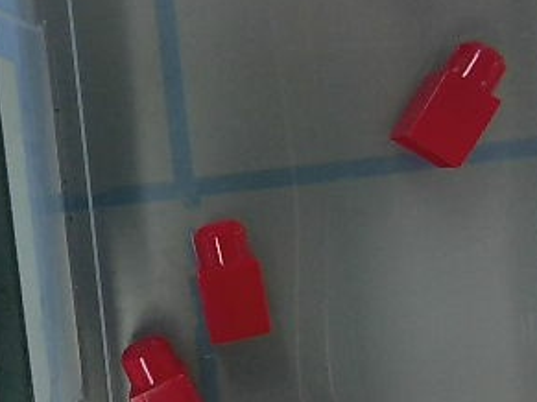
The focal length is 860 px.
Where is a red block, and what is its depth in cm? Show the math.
Position in the image: (453, 109)
Opposite edges: (422, 155), (491, 48)
Apparent size = sqrt((491 - 422)^2 + (155 - 48)^2) = 127 px
Physical size ≈ 5.9 cm
Distance = focal length * physical size / apparent size = 860 * 5.9 / 127 = 40.0 cm
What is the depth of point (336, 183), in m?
0.439
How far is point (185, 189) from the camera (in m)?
0.439
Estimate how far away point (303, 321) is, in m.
0.450
